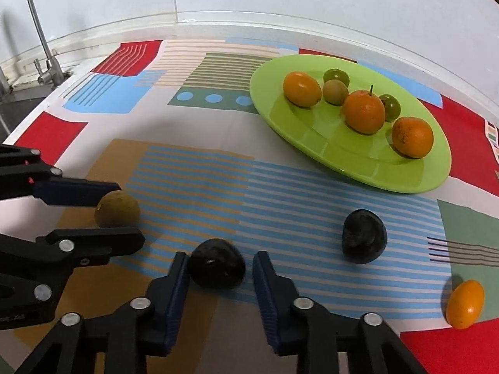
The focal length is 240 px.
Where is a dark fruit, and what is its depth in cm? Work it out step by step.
Position in the image: (216, 266)
Edge pixels: (188, 263), (244, 263)
Apparent size = 244 - 188 = 56 px
Real size: about 2.6 cm
Distance from the camera = focal length * real size / apparent size = 240 * 2.6 / 56 = 11.1 cm
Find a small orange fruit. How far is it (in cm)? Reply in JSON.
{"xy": [412, 134], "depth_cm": 14.1}
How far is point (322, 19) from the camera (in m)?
0.24
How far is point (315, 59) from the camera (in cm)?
24.5
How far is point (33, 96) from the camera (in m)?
0.33
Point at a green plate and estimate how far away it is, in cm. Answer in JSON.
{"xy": [317, 131], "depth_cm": 18.1}
